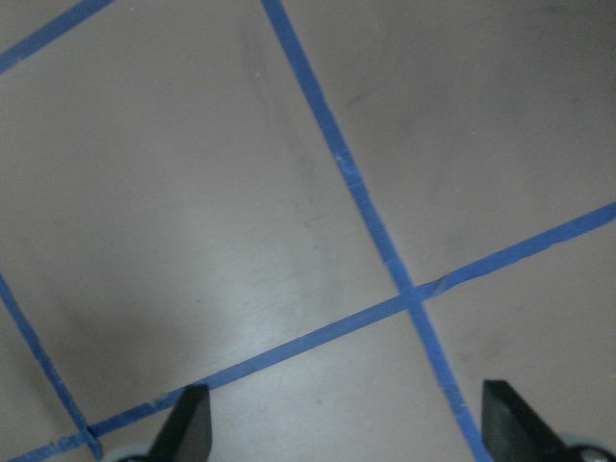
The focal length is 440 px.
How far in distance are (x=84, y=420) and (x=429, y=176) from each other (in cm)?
29.1

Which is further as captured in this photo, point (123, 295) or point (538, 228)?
point (123, 295)

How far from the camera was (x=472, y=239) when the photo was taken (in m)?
0.264

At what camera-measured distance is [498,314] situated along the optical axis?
272 millimetres

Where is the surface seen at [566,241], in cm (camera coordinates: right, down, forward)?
(14.7, 0.8, 25.9)

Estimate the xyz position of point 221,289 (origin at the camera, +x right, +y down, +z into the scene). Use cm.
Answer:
(-5.9, 3.9, 28.6)

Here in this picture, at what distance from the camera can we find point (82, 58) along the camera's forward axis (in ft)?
0.870

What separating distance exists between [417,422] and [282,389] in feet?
0.298

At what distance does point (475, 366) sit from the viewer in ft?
0.917

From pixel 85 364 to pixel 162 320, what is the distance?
0.222 feet

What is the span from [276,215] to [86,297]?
0.142 metres

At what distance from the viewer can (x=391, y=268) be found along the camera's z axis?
272 mm

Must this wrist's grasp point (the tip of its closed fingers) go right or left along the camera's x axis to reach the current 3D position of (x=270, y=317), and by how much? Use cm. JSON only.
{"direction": "left", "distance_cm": 3.8}

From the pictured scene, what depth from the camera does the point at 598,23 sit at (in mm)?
235

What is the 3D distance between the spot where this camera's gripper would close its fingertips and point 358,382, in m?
0.137

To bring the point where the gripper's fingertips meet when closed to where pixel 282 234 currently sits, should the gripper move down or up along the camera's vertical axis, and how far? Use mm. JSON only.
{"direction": "up", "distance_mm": 56}

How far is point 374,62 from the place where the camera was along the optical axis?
0.250 meters

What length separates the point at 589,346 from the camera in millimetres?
270

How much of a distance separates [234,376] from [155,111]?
0.178 meters

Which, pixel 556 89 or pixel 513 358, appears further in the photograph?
pixel 513 358

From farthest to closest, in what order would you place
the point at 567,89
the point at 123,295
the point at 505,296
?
the point at 123,295, the point at 505,296, the point at 567,89

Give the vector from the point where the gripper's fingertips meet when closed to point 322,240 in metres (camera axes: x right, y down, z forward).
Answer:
(-0.005, -0.053, 0.114)

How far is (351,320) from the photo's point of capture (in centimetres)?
28.2

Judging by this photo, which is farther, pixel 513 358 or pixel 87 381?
pixel 87 381

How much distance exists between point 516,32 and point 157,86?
205 mm

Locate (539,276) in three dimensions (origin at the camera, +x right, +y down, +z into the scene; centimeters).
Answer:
(13.4, 2.9, 26.5)

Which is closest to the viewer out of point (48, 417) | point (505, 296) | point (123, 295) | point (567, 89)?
point (567, 89)
